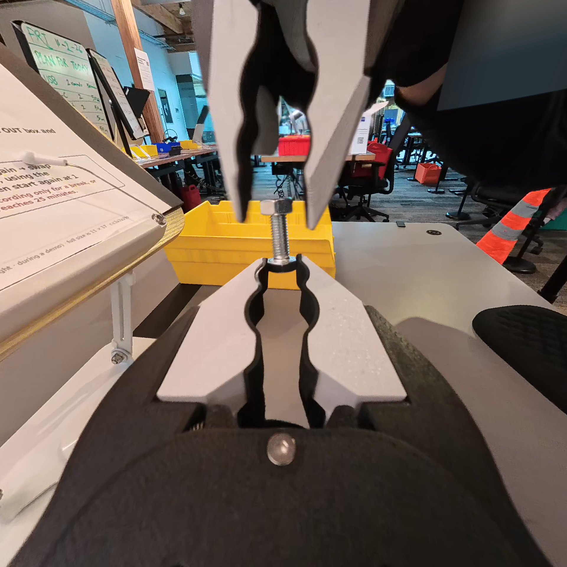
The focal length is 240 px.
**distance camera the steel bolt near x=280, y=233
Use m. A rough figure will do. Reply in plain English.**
About 0.13 metres.

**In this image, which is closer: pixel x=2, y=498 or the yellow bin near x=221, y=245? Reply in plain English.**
Going with pixel x=2, y=498.

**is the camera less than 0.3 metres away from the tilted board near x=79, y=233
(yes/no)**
Yes

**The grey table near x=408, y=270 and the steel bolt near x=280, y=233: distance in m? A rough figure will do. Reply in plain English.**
~0.42 metres

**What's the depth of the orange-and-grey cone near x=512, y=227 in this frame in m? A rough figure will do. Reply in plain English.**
1.24 metres.

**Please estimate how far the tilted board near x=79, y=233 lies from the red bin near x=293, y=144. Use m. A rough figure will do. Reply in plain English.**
~1.71 metres

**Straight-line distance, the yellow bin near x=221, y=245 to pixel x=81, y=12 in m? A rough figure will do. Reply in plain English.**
About 7.42 metres apart.

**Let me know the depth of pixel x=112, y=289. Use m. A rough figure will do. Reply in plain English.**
0.23 metres from the camera.

